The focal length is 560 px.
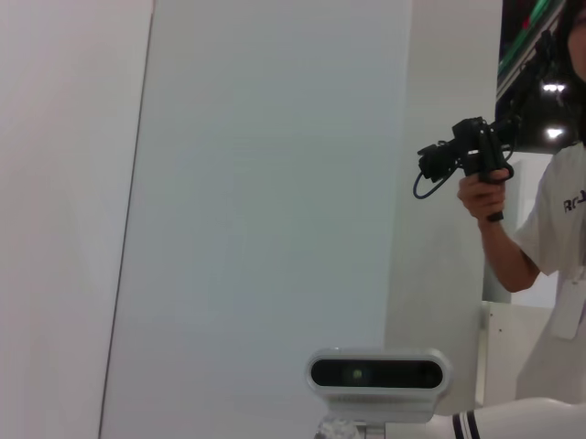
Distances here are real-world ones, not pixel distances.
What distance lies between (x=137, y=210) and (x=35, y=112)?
0.900 ft

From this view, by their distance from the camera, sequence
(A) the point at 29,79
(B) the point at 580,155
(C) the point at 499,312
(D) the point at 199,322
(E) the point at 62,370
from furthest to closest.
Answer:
(C) the point at 499,312 → (B) the point at 580,155 → (D) the point at 199,322 → (E) the point at 62,370 → (A) the point at 29,79

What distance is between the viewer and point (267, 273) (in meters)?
0.813

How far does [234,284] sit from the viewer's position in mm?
816

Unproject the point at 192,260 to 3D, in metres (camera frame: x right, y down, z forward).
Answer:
(-0.139, 0.057, 0.825)

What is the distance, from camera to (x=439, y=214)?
190.6cm

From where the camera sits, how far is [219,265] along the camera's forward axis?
0.821m

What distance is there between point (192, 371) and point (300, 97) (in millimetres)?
432

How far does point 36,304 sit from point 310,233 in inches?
14.63

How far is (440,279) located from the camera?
1.885 m

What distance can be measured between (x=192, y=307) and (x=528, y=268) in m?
0.700

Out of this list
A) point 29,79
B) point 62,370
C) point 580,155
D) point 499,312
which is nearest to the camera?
point 29,79

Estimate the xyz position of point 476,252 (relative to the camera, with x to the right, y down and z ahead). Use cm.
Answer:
(63.6, 10.4, 188.2)

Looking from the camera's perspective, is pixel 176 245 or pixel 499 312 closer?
pixel 176 245

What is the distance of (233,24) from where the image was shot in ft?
2.753

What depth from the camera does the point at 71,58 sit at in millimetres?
645

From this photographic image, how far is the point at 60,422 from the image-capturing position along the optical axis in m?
0.704

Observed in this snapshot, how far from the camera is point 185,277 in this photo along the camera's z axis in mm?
825

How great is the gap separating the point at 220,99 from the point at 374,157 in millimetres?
245

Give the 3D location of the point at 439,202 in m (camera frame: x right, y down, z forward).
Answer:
(0.522, -0.066, 1.910)

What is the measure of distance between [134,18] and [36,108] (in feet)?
0.893

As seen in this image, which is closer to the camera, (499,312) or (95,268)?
(95,268)

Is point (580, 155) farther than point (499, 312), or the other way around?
point (499, 312)
